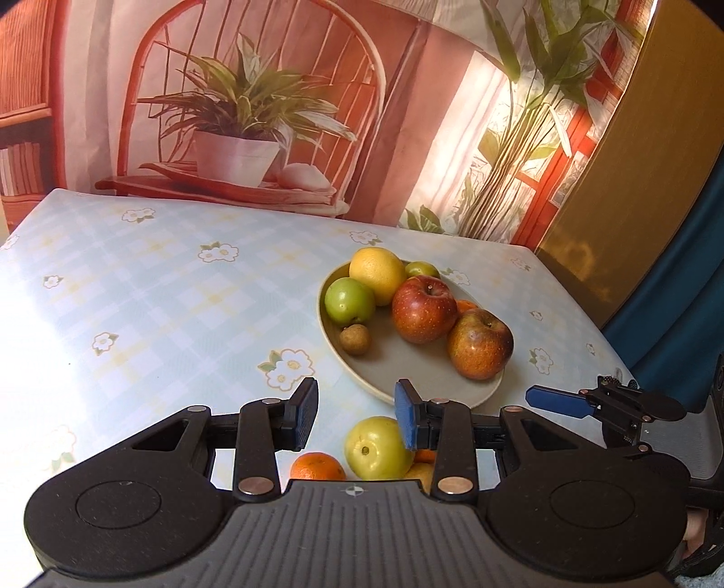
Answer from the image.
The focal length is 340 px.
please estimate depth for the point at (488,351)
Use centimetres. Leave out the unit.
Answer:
27.8
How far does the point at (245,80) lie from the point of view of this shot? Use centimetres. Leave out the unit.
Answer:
39.3
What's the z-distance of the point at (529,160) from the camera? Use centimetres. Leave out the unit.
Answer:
58.5
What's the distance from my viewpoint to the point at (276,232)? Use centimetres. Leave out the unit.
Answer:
41.0
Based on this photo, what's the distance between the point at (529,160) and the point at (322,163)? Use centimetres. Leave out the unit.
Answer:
42.3
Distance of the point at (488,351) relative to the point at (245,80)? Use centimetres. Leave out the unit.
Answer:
47.2
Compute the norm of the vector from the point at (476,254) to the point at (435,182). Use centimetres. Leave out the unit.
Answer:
17.2
